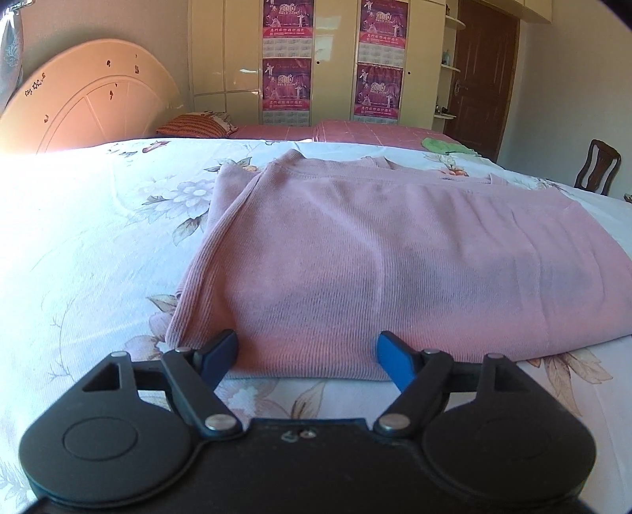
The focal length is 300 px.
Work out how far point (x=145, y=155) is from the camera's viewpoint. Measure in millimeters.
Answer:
365
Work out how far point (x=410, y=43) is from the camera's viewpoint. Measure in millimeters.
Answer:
1774
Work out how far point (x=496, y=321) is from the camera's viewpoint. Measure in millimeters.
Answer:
156
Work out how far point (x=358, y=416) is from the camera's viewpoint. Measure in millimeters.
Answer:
121
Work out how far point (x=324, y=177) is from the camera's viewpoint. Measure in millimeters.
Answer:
294
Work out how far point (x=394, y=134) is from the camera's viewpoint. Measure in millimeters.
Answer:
1567
